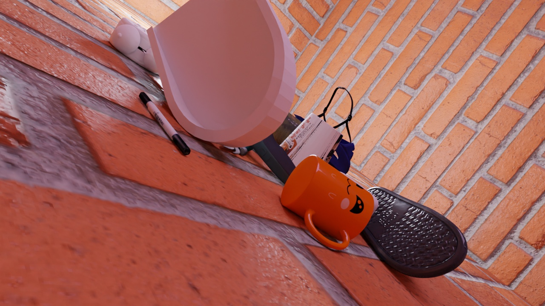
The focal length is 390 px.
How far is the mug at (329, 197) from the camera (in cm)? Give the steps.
Edges: (288, 177), (363, 230)
True size: about 11.8 cm
Apparent size = sqrt((363 - 288)^2 + (230 - 177)^2) = 92 px
Distance from the camera = focal length * true size / apparent size = 390 * 11.8 / 92 = 50.0 cm
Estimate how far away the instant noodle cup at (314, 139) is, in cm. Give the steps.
Edges: (332, 126), (294, 165)
True size: about 12.0 cm
Apparent size = sqrt((332 - 294)^2 + (165 - 126)^2) = 54 px
Distance from the camera = focal length * true size / apparent size = 390 * 12.0 / 54 = 86.7 cm
